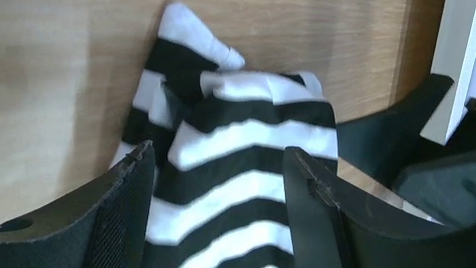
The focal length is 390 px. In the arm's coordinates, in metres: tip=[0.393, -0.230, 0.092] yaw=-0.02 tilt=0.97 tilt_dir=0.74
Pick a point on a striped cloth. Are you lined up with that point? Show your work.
Striped cloth: at (221, 124)
Going straight down, the gripper lands at: (147, 124)
Error right in the image ≈ 0.025 m
Error up in the image ≈ 0.000 m
Image right, in the arm's axes = (cos(yaw), sin(yaw)) = (cos(-0.02), sin(-0.02)) = (1.000, -0.020)
Image up, in the arm's axes = (-sin(yaw), cos(yaw)) = (0.020, 1.000)
Move = error right * image right + error up * image up = 0.025 * (1.000, -0.020) + 0.000 * (0.020, 1.000) = (0.025, -0.001) m
Goal = tip + move = (0.393, -0.230) + (0.025, -0.001) = (0.418, -0.231) m
Distance to move = sqrt(0.025^2 + (-0.001)^2) = 0.025 m
Lined up (within 0.02 m)? 0.025 >= 0.02, so no
